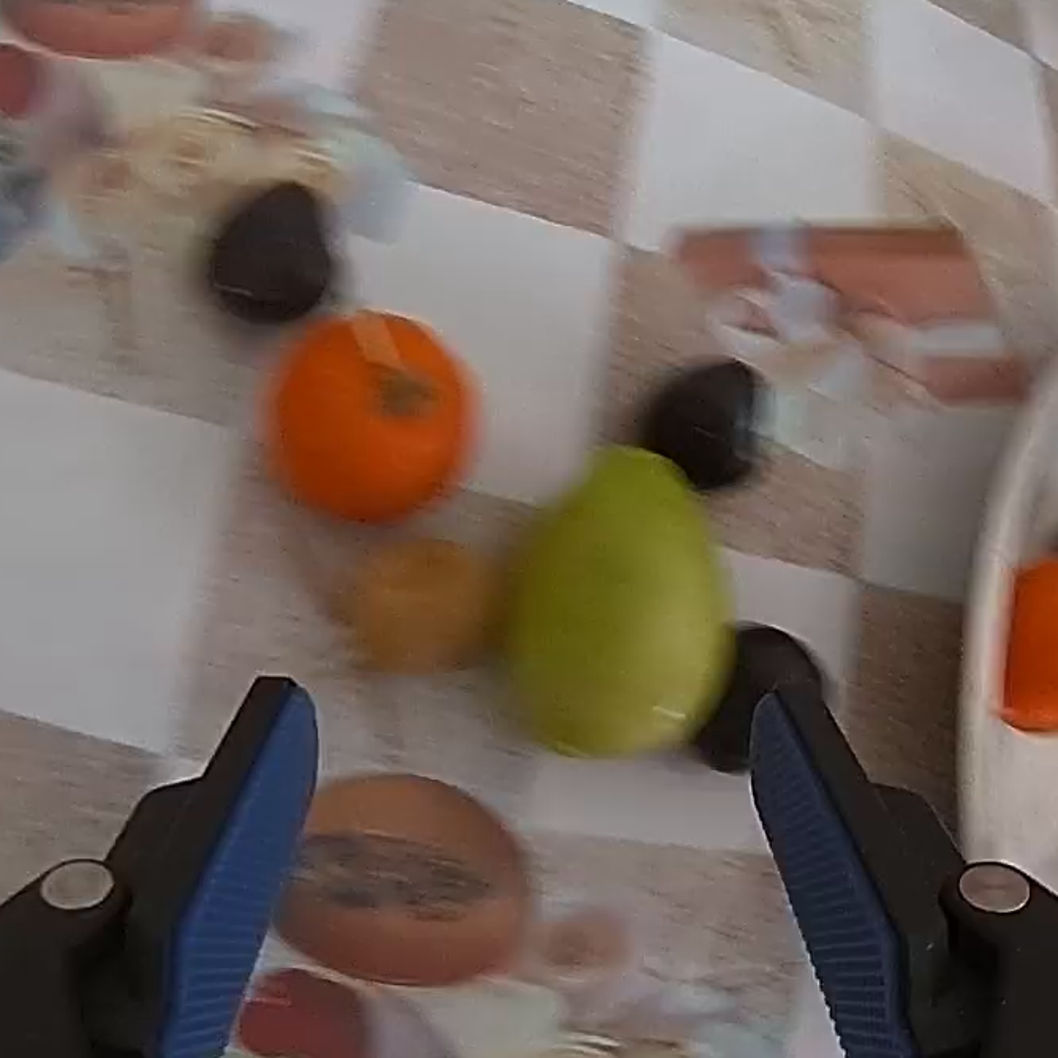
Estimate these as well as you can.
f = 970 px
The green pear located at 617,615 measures 4 cm across.
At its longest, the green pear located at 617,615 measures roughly 5 cm.
